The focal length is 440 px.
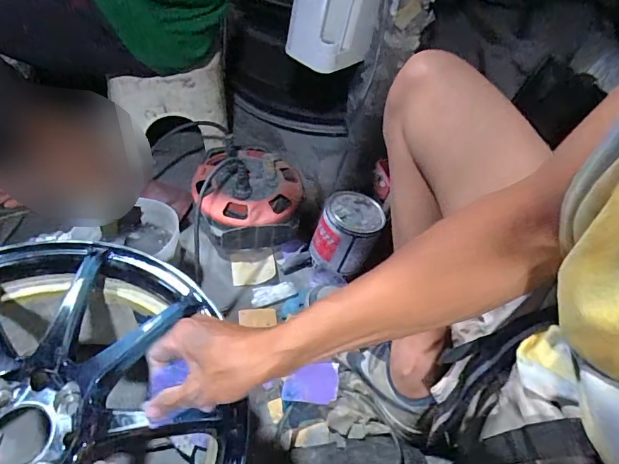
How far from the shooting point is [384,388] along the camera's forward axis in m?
0.60

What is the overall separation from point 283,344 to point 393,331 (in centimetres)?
9.2

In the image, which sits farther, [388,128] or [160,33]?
[160,33]

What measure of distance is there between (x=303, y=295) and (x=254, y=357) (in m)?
0.39

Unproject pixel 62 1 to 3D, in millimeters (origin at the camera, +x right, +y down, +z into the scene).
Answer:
(-332, -311, 568)

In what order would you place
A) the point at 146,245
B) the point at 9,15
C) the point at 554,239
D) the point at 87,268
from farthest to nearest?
the point at 146,245, the point at 9,15, the point at 87,268, the point at 554,239

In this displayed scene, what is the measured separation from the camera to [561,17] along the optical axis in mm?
1282

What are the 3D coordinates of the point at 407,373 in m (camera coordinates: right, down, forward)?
(0.130, 0.189, 0.592)

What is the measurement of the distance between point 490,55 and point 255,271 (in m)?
1.00

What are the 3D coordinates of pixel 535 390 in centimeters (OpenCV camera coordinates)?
(16.8, 11.8, 33.7)

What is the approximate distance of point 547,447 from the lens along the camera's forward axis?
31.8cm

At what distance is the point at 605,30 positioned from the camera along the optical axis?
111.1 cm

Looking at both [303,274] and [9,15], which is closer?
[9,15]

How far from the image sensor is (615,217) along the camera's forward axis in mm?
240

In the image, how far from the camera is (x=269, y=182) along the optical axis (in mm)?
797

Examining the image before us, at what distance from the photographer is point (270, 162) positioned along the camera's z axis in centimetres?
76.8

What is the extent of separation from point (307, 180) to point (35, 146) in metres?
0.54

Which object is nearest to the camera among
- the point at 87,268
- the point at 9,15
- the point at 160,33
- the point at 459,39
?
the point at 87,268

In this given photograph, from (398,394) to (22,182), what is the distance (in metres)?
0.73

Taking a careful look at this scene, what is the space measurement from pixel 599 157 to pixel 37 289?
22.55 inches

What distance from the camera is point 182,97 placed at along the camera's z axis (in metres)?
0.78

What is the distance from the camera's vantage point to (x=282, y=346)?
1.162ft

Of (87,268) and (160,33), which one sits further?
(160,33)
